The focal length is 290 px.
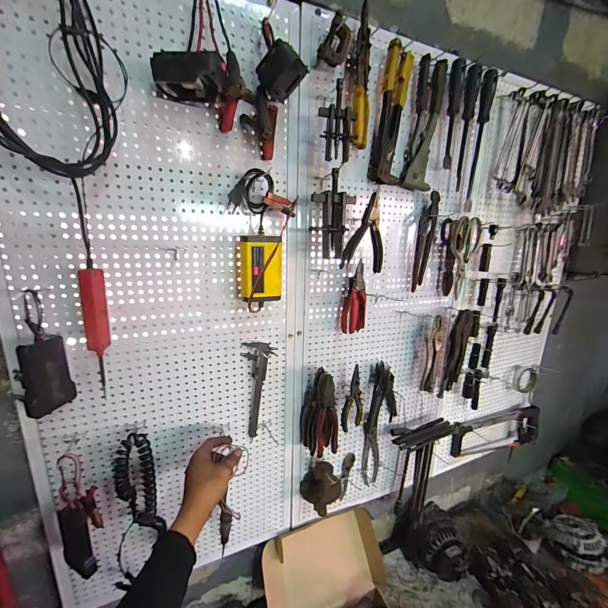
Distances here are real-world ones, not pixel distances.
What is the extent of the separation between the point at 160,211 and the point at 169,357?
0.275 metres

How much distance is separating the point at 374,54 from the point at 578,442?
1.825 m

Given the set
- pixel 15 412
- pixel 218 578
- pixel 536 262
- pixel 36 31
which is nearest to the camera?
pixel 36 31

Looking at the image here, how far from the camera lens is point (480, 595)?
35.53 inches

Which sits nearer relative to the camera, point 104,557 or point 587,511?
point 104,557

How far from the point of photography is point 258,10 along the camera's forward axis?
1.678 ft

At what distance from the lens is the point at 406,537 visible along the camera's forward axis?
0.990 metres

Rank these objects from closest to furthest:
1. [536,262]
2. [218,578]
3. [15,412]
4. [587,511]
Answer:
[15,412]
[218,578]
[536,262]
[587,511]

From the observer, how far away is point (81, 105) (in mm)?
443

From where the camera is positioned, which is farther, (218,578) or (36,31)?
(218,578)

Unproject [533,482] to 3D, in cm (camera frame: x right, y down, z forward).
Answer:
(107.8, 83.9, 138.7)

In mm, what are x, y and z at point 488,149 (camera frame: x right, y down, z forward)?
(490, -412, 785)

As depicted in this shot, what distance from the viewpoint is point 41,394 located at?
1.496ft

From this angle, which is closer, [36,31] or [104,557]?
[36,31]

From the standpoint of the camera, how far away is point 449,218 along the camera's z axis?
760 millimetres

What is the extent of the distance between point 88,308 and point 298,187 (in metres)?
0.438

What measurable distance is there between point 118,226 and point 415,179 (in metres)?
0.613

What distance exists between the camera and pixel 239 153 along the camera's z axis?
551 millimetres

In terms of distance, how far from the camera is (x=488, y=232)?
817mm

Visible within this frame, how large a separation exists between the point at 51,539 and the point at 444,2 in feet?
4.458

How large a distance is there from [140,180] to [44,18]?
226 mm

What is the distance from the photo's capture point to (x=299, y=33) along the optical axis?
1.790ft

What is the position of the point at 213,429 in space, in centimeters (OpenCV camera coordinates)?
(-19.9, 27.6, 64.7)
